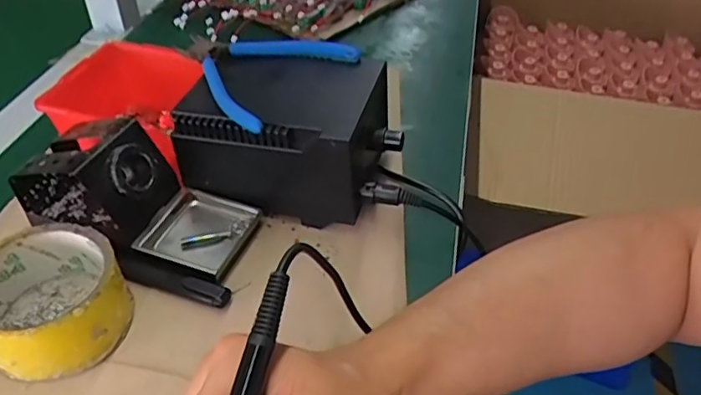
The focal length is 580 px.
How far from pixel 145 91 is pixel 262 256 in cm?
23.1

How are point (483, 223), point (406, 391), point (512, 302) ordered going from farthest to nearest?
point (483, 223), point (512, 302), point (406, 391)

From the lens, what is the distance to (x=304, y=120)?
42.4 centimetres

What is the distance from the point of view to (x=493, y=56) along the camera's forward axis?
1.06 meters

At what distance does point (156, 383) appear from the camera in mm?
346

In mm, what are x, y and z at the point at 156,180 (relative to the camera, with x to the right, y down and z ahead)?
(-140, -12, 420)

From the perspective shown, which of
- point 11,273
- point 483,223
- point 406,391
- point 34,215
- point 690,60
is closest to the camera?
point 406,391

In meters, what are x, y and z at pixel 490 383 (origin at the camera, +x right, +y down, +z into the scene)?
(0.078, 0.104, 0.323)

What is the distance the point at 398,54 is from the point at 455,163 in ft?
0.47

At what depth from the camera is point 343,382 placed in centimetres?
26.2

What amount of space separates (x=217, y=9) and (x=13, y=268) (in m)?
0.43

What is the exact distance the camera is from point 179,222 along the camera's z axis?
0.45m

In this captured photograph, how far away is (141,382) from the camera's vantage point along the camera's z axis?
347 millimetres

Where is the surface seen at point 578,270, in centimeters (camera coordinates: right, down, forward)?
(13.6, 4.4, 34.6)

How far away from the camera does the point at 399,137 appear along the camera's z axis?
43.5 cm

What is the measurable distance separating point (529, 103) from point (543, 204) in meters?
0.27

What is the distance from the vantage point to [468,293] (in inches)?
12.95

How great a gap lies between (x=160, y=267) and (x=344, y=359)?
0.574 ft

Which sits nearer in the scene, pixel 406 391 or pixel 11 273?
pixel 406 391

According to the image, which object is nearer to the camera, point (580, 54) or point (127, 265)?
point (127, 265)

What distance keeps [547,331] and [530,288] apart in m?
0.03

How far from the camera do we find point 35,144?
480 mm

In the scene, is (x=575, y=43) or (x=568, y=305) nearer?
(x=568, y=305)
